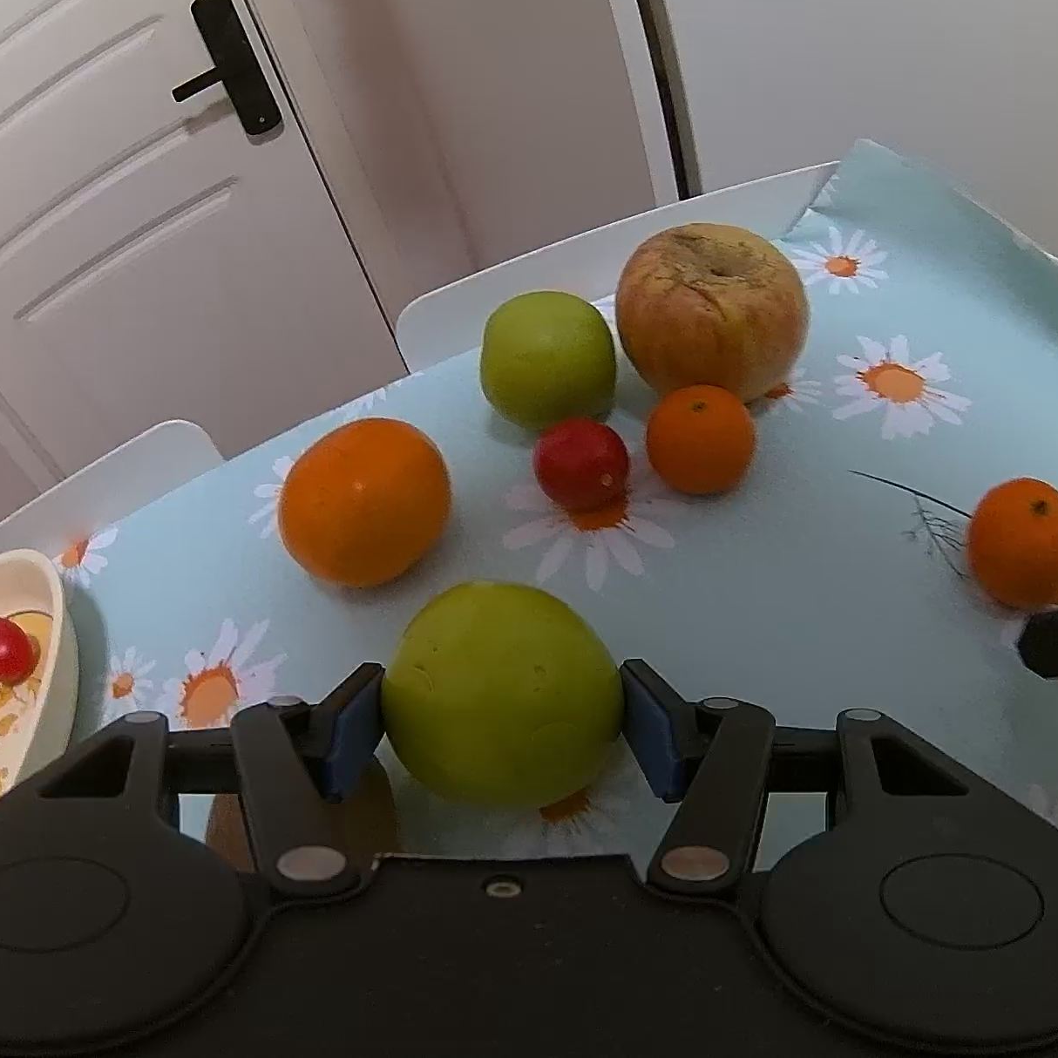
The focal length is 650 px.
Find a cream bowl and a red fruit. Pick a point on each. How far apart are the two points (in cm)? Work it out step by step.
Cream bowl: pixel (64, 623), depth ≈ 21.3 cm
Red fruit: pixel (583, 464), depth ≈ 20.7 cm
Gap in the image plane ≈ 20.8 cm
Depth gap = 21.3 - 20.7 = 0.6 cm
Total distance = sqrt(gap in the image plane^2 + depth gap^2) = sqrt(20.8^2 + 0.6^2) = 20.8 cm
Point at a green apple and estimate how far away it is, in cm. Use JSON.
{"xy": [502, 690], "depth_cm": 12.3}
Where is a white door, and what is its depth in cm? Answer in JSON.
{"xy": [77, 144], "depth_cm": 76.3}
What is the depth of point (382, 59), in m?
0.851
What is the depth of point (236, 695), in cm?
20.8
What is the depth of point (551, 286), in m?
0.299
